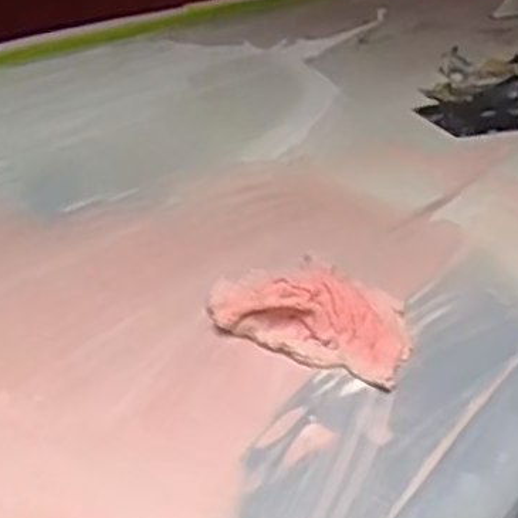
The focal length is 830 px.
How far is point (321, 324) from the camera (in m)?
0.554
